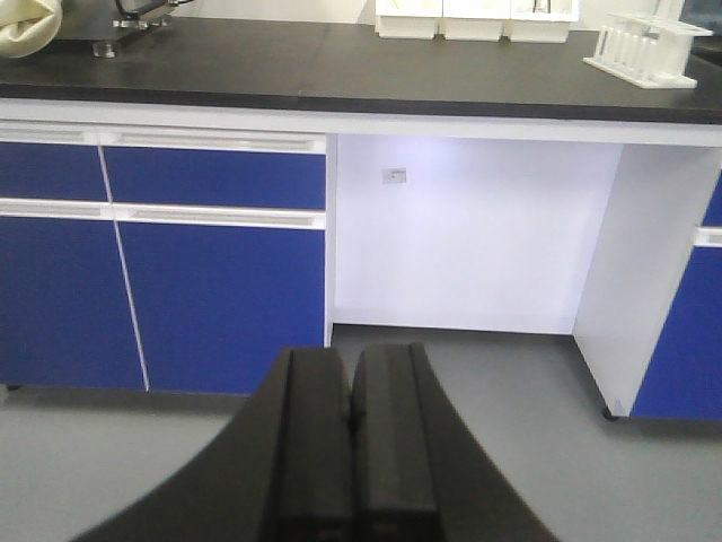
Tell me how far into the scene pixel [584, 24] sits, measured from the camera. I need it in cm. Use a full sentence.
The estimated depth of pixel [584, 24] from the camera is 148.7 centimeters.
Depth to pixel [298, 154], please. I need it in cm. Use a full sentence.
Pixel [298, 154] sits 95.4 centimeters from the camera.
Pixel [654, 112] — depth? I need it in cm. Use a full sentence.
The camera sees pixel [654, 112] at a depth of 87.0 centimeters.
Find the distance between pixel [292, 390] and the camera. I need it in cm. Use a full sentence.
From where the picture was taken, pixel [292, 390] is about 9.9 centimeters away.
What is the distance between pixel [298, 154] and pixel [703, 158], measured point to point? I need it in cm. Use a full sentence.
As the crow flies, pixel [298, 154] to pixel [703, 158] is 69.8 centimeters.
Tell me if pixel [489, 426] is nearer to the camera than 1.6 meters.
Yes
